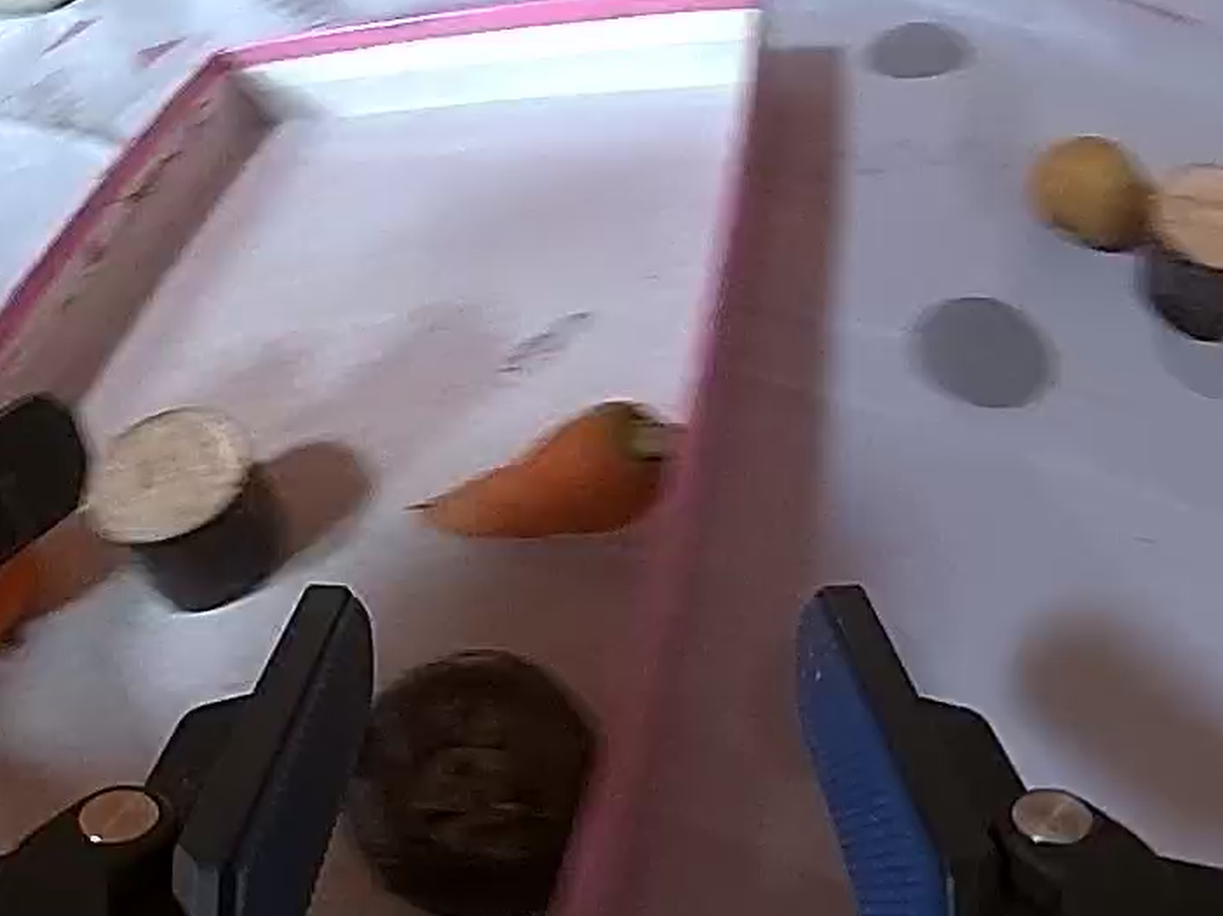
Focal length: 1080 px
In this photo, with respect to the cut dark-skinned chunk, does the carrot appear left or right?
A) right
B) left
A) right
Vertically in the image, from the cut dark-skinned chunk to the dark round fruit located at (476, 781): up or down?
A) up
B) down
B) down
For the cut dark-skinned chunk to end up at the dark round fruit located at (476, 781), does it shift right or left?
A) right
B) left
A) right
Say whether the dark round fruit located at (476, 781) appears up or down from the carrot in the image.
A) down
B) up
A) down
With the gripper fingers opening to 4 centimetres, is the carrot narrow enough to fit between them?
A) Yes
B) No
A) Yes
